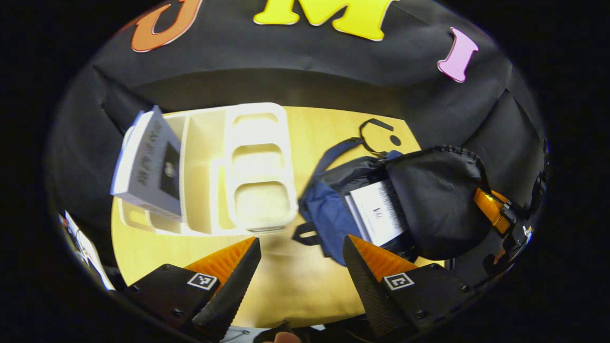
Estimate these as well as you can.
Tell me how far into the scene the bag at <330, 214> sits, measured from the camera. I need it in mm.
Roughly 363 mm.
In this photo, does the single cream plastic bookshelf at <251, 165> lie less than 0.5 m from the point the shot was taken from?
Yep
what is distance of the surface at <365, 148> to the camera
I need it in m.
It's 0.492 m away.
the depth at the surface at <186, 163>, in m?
Its depth is about 0.248 m.
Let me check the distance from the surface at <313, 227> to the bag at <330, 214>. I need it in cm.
Best guess: 5.5 cm.
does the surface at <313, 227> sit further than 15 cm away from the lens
Yep
